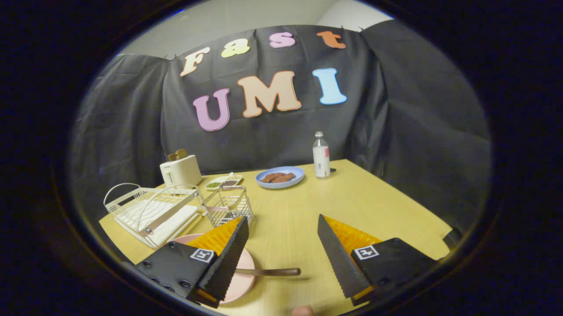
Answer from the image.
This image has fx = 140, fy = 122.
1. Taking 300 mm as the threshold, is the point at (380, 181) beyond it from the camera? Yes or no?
Yes
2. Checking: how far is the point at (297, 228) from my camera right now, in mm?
275
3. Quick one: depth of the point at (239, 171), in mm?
950
